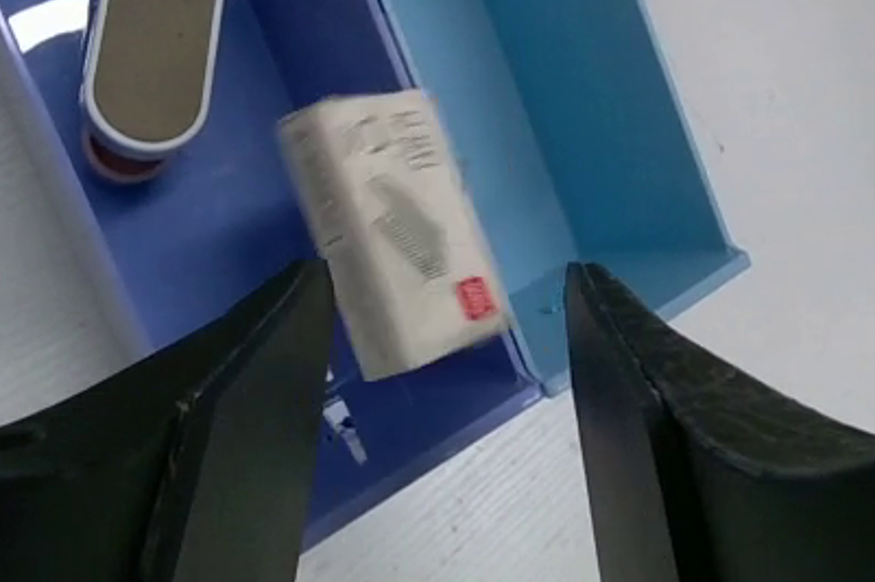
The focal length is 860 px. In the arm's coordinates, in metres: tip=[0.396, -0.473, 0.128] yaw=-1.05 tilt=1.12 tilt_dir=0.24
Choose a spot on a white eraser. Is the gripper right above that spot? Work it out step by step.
White eraser: pixel (389, 214)
Spot straight below the gripper: (406, 281)
Gap right in the picture: about -0.003 m
Gap up in the picture: about 0.013 m
Picture right, in the arm's axes = (cos(yaw), sin(yaw)) = (cos(-1.05), sin(-1.05)) = (0.498, -0.867)
Picture up, in the arm's axes = (-sin(yaw), cos(yaw)) = (0.867, 0.498)
Move = gap right * picture right + gap up * picture up = -0.003 * (0.498, -0.867) + 0.013 * (0.867, 0.498) = (0.010, 0.009) m
Target = tip + move = (0.396, -0.473) + (0.010, 0.009) = (0.406, -0.464) m
Distance to move = sqrt(0.010^2 + 0.009^2) = 0.013 m
Lined up (within 0.02 m)? 0.013 < 0.02, so yes
